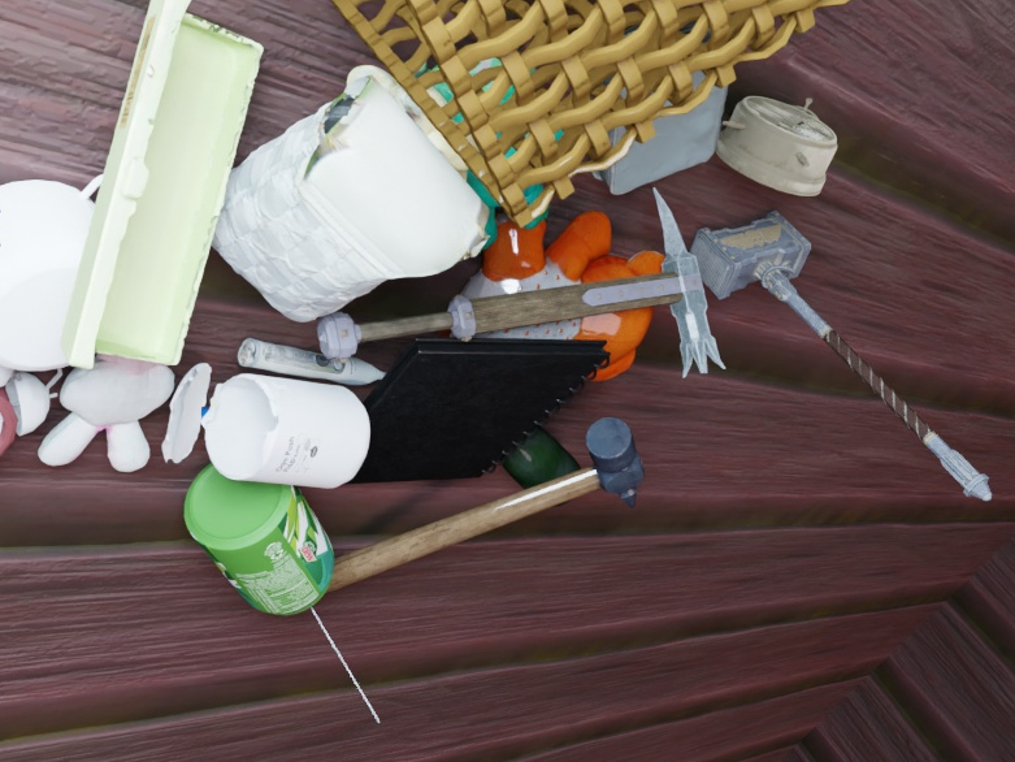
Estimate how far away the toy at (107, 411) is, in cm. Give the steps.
Edge pixels: (102, 356), (64, 465)
Real size ~ 7.6 cm
Apparent size = sqrt((102 - 64)**2 + (465 - 356)**2) = 115 px
Focal length ~ 1190 px
Distance from the camera = focal length * real size / apparent size = 1190 * 7.6 / 115 = 78.6 cm
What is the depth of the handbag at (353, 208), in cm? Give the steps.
Edge pixels: (257, 290), (442, 138)
Real size ~ 14.1 cm
Apparent size = sqrt((442 - 257)**2 + (290 - 138)**2) = 239 px
Distance from the camera = focal length * real size / apparent size = 1190 * 14.1 / 239 = 70.2 cm
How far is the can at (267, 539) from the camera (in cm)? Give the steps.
Edge pixels: (205, 467), (318, 602)
Real size ~ 13.9 cm
Apparent size = sqrt((318 - 205)**2 + (602 - 467)**2) = 176 px
Distance from the camera = focal length * real size / apparent size = 1190 * 13.9 / 176 = 94.0 cm
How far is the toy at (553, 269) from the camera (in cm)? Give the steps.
Edge pixels: (484, 250), (652, 321)
Real size ~ 14.4 cm
Apparent size = sqrt((652 - 484)**2 + (321 - 250)**2) = 182 px
Distance from the camera = focal length * real size / apparent size = 1190 * 14.4 / 182 = 94.2 cm
